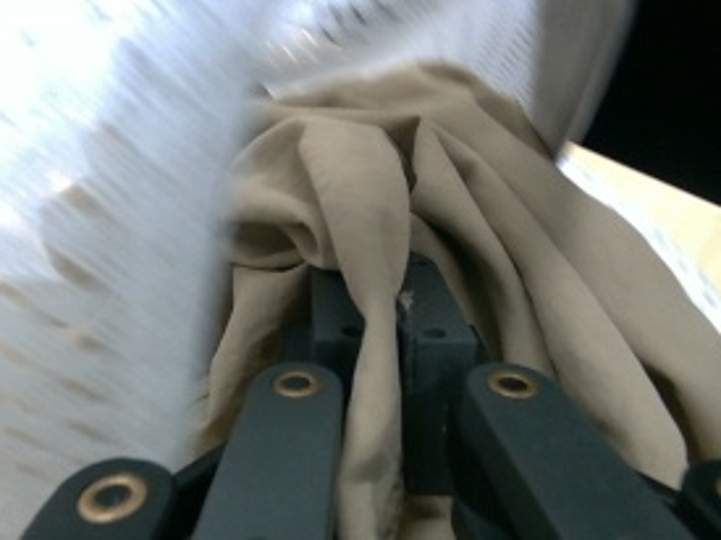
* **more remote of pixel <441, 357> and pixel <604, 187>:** Pixel <604, 187>
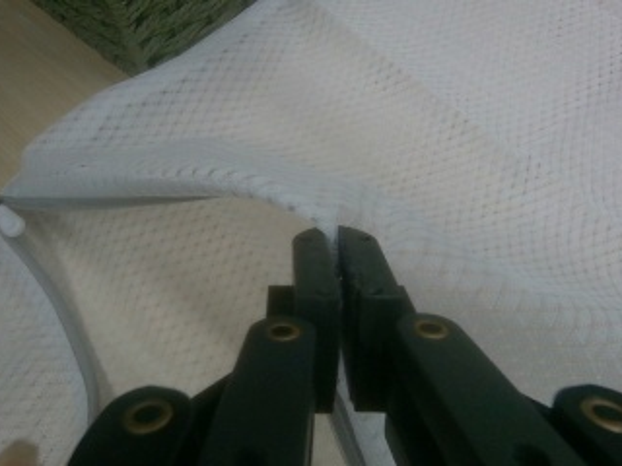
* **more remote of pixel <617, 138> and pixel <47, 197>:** Pixel <617, 138>
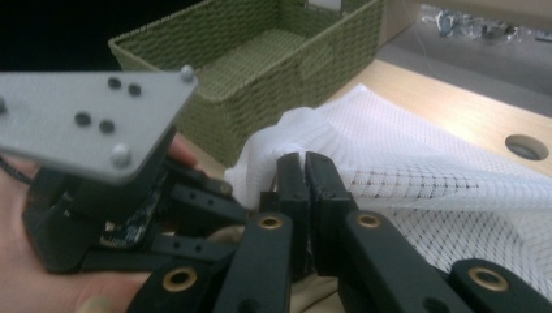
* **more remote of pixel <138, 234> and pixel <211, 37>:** Pixel <211, 37>
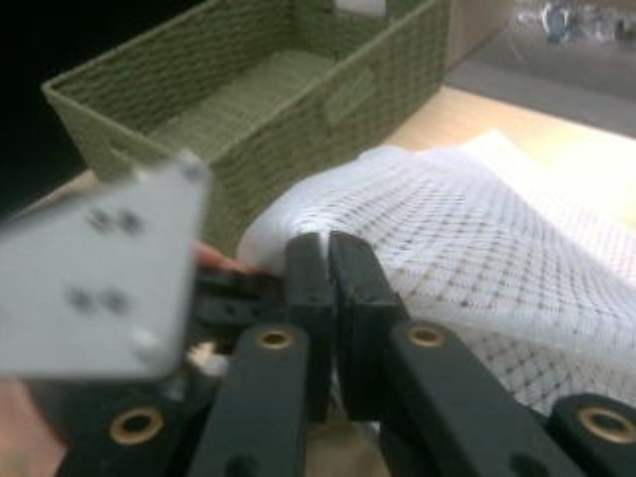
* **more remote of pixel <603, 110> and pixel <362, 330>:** Pixel <603, 110>
